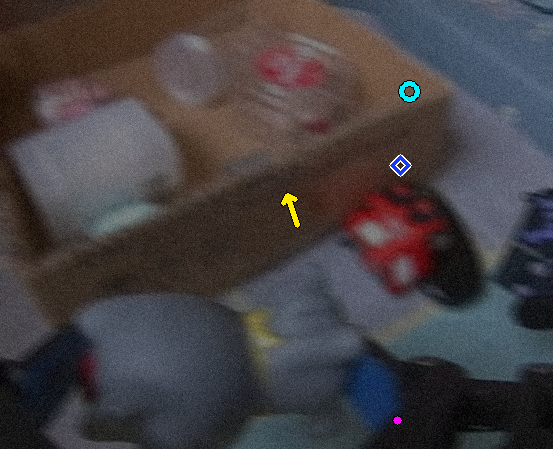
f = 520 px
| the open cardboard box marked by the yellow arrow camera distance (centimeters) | 25 |
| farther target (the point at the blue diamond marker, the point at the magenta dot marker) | point at the blue diamond marker |
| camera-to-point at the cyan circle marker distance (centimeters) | 32 |
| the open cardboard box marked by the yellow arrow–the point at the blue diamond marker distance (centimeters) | 8 |
